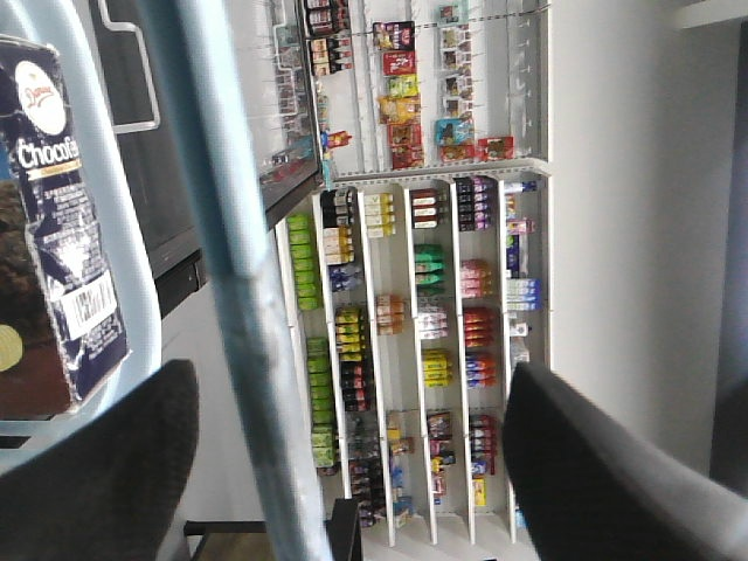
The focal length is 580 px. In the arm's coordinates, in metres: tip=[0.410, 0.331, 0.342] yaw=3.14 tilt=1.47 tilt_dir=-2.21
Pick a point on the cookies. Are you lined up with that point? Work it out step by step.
Cookies: at (53, 234)
Where the gripper would land if it went straight down: left of the image
Gap right in the image ≈ 0.027 m
Gap up in the image ≈ 0.069 m
Image right, in the arm's axes = (cos(yaw), sin(yaw)) = (cos(3.14), sin(3.14)) = (-1.000, 0.002)
Image up, in the arm's axes = (-sin(yaw), cos(yaw)) = (-0.002, -1.000)
Move = gap right × image right + gap up × image up = 0.027 × (-1.000, 0.002) + 0.069 × (-0.002, -1.000) = (-0.027, -0.069) m
Goal = tip + move = (0.410, 0.331) + (-0.027, -0.069) = (0.383, 0.262) m
Distance to move = √((-0.027)² + (-0.069)²) = 0.074 m
Lined up (within 0.02 m)? 0.074 ≥ 0.02, so no
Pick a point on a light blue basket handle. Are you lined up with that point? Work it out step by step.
Light blue basket handle: at (228, 234)
Where the gripper would land if it went straight down: left of the image
Gap right in the image ≈ -0.056 m (measured parallel to the ground, though from here the point appears right of the landing spot)
Gap up in the image ≈ 0.006 m
Image right, in the arm's axes = (cos(yaw), sin(yaw)) = (cos(3.14), sin(3.14)) = (-1.000, 0.002)
Image up, in the arm's axes = (-sin(yaw), cos(yaw)) = (-0.002, -1.000)
Move = gap right × image right + gap up × image up = -0.056 × (-1.000, 0.002) + 0.006 × (-0.002, -1.000) = (0.056, -0.006) m
Goal = tip + move = (0.410, 0.331) + (0.056, -0.006) = (0.466, 0.325) m
Distance to move = √(0.056² + (-0.006)²) = 0.056 m
Lined up (within 0.02 m)? 0.056 ≥ 0.02, so no
